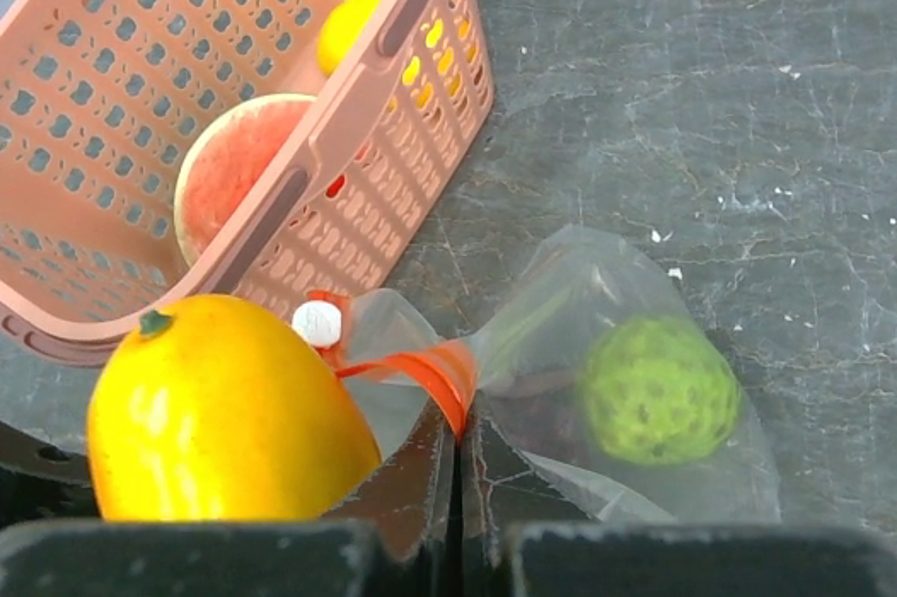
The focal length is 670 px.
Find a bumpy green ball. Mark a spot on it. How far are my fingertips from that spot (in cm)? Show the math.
Where the fingertips would meet: at (458, 398), depth ≈ 14.9 cm
Bumpy green ball: at (662, 398), depth ≈ 33.7 cm
Forward = object depth - fingertip depth = 33.7 - 14.9 = 18.8 cm
Right of the fingertips ≈ 10.1 cm
Down from the fingertips ≈ 2.1 cm
Straight-line distance = sqrt(forward^2 + right^2 + down^2) = sqrt(18.8^2 + 10.1^2 + 2.1^2) = 21.4 cm
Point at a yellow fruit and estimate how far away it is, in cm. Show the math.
Pixel: (222, 422)
Opposite edges: (88, 409), (354, 406)
Apparent span = sqrt((354 - 88)^2 + (409 - 406)^2) = 266 px
True span ≈ 5.1 cm
Depth = focal length * true span / apparent span = 670 * 5.1 / 266 = 12.8 cm
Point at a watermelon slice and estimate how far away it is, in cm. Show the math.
Pixel: (246, 137)
Opposite edges: (175, 230), (275, 94)
Apparent span = sqrt((275 - 175)^2 + (230 - 94)^2) = 169 px
True span ≈ 10.5 cm
Depth = focal length * true span / apparent span = 670 * 10.5 / 169 = 41.6 cm
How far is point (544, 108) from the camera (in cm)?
42.6
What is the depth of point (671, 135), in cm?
40.0
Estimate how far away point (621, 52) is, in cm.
42.3
